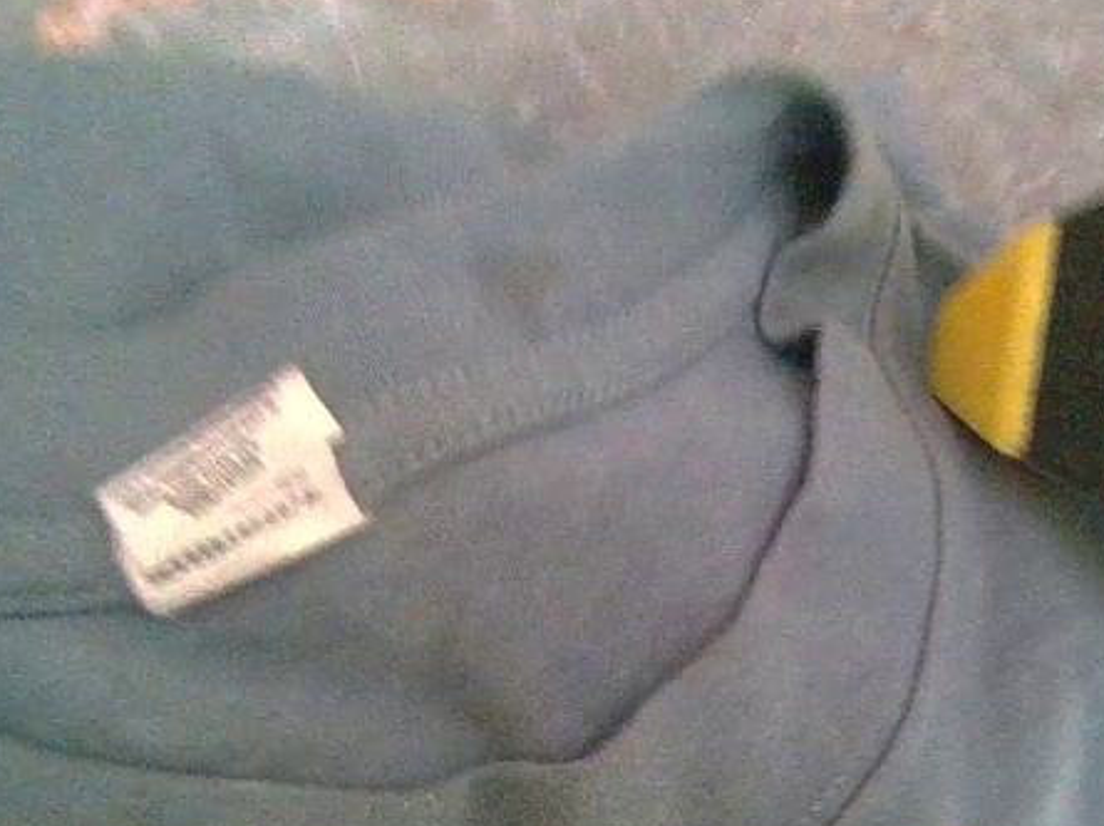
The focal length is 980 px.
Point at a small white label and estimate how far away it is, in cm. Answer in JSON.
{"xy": [241, 497], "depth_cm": 13.0}
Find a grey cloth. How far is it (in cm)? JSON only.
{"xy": [693, 628], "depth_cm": 14.8}
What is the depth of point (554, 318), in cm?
15.6
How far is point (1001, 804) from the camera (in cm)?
14.5
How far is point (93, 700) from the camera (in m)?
0.117
